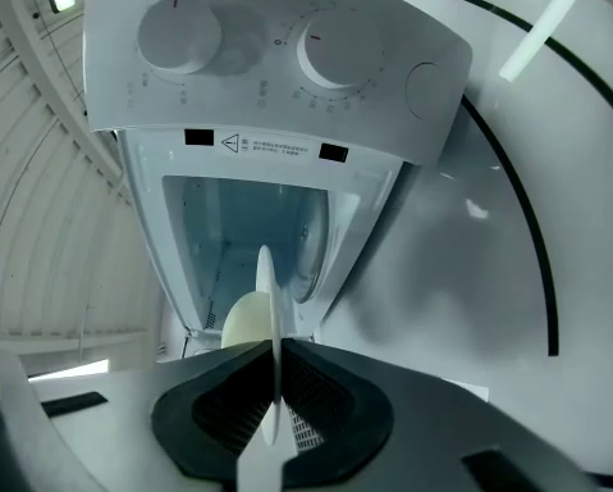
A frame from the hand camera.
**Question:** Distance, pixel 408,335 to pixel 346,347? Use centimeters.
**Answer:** 13.4 cm.

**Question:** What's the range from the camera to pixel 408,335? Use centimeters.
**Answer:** 16.2 cm.

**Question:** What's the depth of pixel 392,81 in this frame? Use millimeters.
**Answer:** 89 mm.

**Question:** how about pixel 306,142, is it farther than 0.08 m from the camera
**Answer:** Yes.

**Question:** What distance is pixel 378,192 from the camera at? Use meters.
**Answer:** 0.174 m.

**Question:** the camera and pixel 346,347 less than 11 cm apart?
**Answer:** No.

